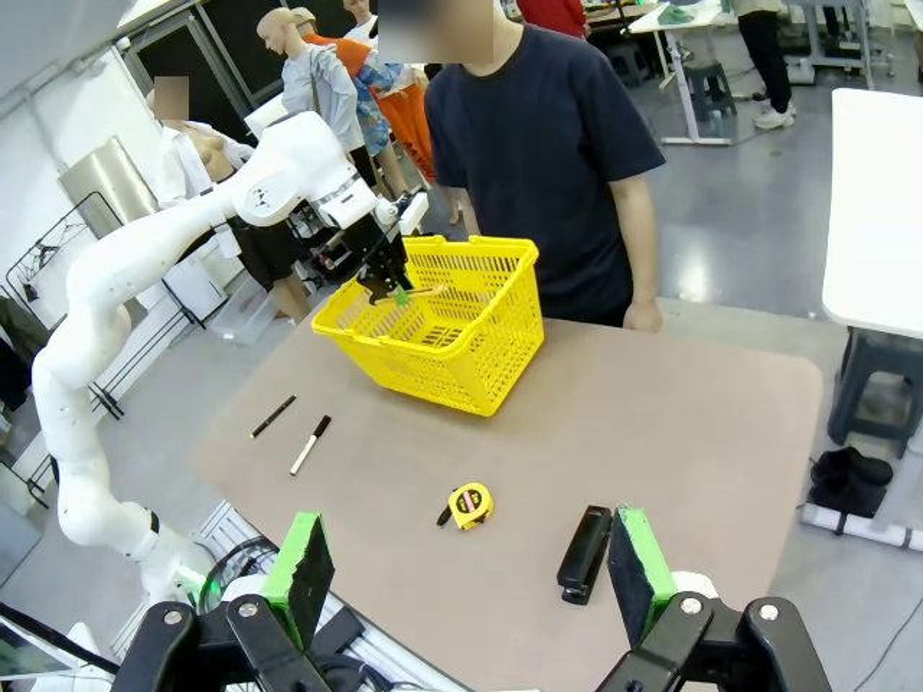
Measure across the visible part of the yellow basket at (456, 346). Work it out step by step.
Physical size ≈ 27.7 cm
Edges: (411, 394), (451, 243)
Apparent size = sqrt((451 - 411)^2 + (394 - 243)^2) = 156 px
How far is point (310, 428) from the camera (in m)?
0.998
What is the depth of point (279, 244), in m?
2.438
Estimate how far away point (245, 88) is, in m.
3.797
